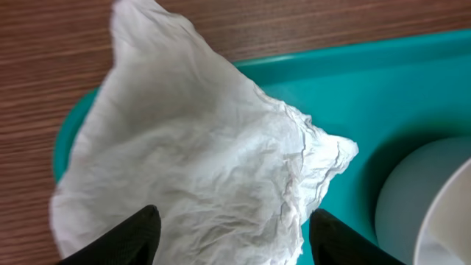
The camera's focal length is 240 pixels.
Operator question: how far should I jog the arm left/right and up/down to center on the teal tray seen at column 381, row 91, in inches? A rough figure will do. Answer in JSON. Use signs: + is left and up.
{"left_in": -4, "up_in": 1}
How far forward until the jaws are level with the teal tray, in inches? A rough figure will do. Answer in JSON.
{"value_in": 3}
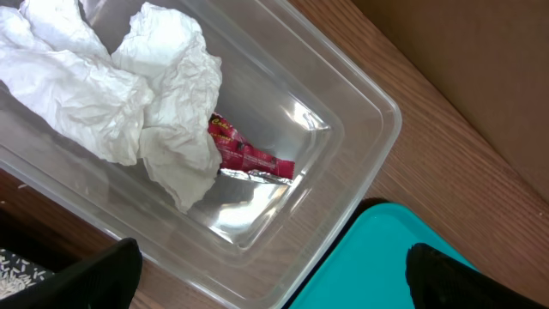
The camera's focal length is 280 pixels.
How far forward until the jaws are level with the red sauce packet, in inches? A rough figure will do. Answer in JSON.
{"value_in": 6}
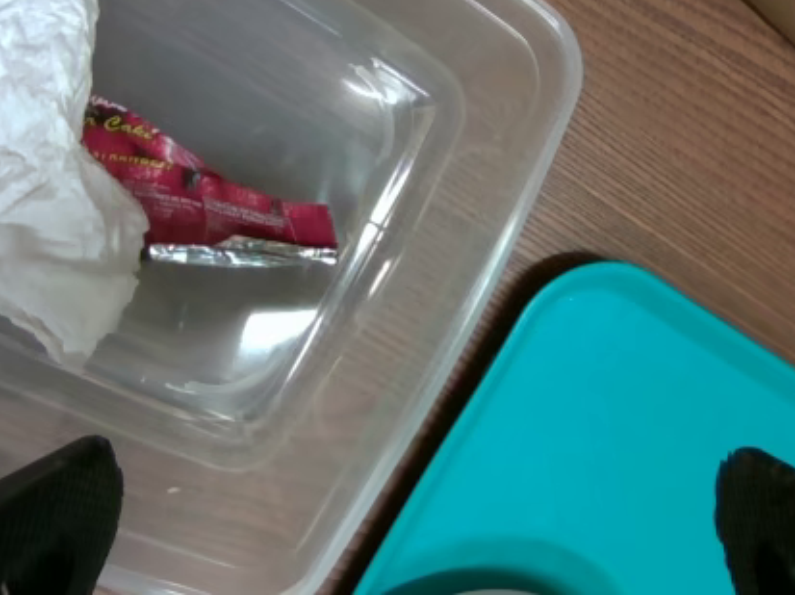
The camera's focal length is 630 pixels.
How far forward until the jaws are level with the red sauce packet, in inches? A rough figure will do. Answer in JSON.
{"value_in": 5}
